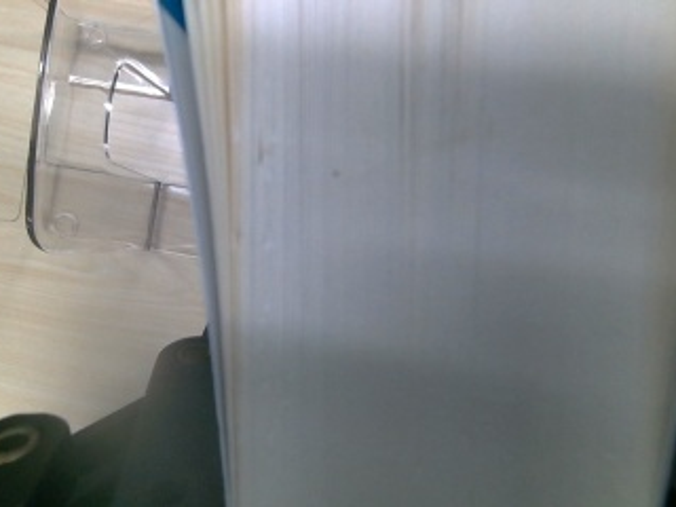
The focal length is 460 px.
Is the spot at pixel x=138, y=142 at less than 5 inches from the camera? no
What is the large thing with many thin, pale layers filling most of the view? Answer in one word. Book
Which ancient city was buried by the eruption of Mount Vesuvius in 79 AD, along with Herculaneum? Pompeii
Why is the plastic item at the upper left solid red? It isn't red; the plastic item at the upper left is clear.
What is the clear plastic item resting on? A light wood-look surface
Work out how far the spot at x=94, y=159 is from the camera's viewpoint. Answer in inches. 11.6 inches
What's the depth of the spot at pixel x=3, y=410 in this frame, in inches? 12.0 inches
Depth to the spot at pixel x=144, y=216, please. Answer in inches. 11.7 inches
